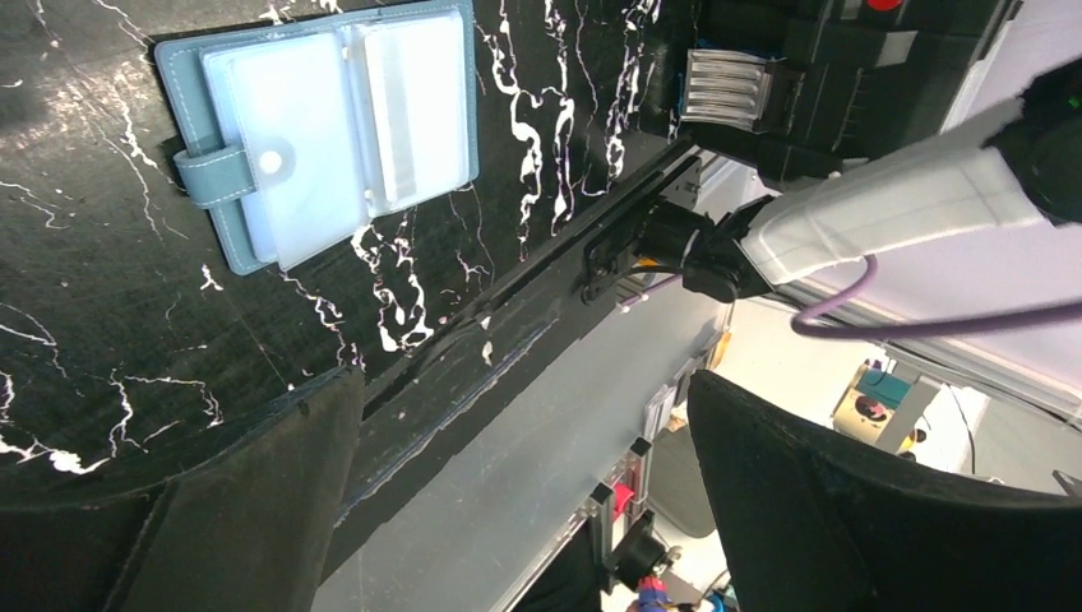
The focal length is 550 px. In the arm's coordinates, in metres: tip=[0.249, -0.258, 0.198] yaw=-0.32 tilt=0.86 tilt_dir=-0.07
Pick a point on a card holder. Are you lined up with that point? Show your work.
Card holder: pixel (332, 140)
Going straight down, the gripper lands at: (237, 189)
Offset right in the picture ~ 0.048 m
Offset up in the picture ~ 0.007 m
Picture right, in the arm's axes = (cos(yaw), sin(yaw)) = (cos(-0.32), sin(-0.32)) = (0.949, -0.315)
Picture up, in the arm's axes = (-sin(yaw), cos(yaw)) = (0.315, 0.949)
Move = offset right * picture right + offset up * picture up = 0.048 * (0.949, -0.315) + 0.007 * (0.315, 0.949) = (0.048, -0.008) m
New position = tip + move = (0.249, -0.258) + (0.048, -0.008) = (0.297, -0.266) m
Length of the move = sqrt(0.048**2 + (-0.008)**2) = 0.049 m
Lined up (within 0.02 m)? 0.049 >= 0.02, so no
